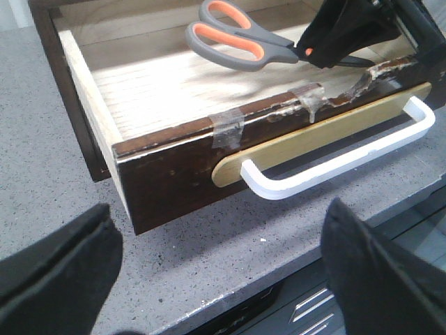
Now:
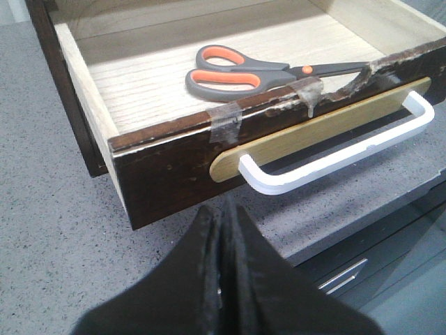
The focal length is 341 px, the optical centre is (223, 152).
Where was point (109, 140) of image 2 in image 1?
[112, 146]
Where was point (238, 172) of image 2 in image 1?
[240, 177]
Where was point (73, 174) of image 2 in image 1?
[76, 178]
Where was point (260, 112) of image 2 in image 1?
[262, 117]
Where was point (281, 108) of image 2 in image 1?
[283, 114]
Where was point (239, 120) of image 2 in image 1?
[241, 126]
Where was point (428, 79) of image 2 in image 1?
[429, 85]
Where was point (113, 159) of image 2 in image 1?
[117, 165]
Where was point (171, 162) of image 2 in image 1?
[174, 168]
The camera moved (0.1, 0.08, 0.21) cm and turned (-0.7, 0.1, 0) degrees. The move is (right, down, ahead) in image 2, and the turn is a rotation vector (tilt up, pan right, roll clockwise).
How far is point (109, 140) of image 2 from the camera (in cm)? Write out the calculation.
Same point in image 1: (112, 146)
Lens distortion: small
Corrected for the turn = (112, 146) rotated by (0.7, -0.1, 0) degrees = (111, 142)
Shift in x = 111 - 109 = 2 px, too small to triangulate
Estimated depth ≈ 17.4 cm
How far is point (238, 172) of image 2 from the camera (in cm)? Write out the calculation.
Same point in image 1: (240, 177)
Lens distortion: small
Corrected for the turn = (240, 177) rotated by (0.7, -0.1, 0) degrees = (239, 173)
Shift in x = 239 - 238 = 1 px, too small to triangulate
Estimated depth ≈ 22.8 cm
